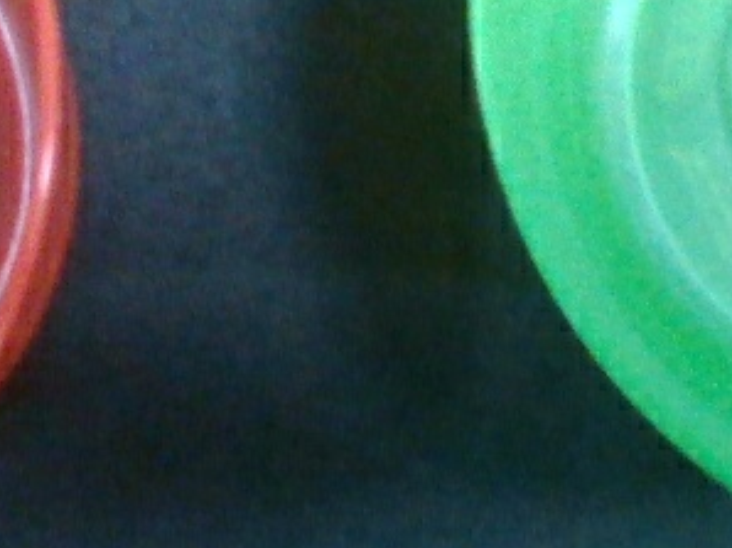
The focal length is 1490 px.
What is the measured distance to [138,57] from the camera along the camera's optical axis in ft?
0.658

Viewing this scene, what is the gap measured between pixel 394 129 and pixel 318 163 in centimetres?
1.1

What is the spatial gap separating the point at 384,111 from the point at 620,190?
3.2cm

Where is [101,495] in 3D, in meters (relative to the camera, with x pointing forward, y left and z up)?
(0.197, 0.034, -0.029)

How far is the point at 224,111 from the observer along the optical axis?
199mm

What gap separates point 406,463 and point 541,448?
0.018m

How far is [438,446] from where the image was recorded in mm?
193

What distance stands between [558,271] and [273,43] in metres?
0.066

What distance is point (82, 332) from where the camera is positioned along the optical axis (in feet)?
0.651

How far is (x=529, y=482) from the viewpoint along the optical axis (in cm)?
19.1

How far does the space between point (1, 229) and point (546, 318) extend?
7.1cm

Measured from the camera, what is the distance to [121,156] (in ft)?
0.655

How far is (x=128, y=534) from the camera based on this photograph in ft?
0.642

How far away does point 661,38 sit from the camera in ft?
0.631

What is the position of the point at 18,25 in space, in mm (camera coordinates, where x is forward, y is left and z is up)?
(200, 44, 31)

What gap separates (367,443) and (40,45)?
67 mm

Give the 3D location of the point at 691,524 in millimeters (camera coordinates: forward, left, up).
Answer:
(188, -42, -32)

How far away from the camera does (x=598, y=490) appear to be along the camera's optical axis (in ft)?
0.623
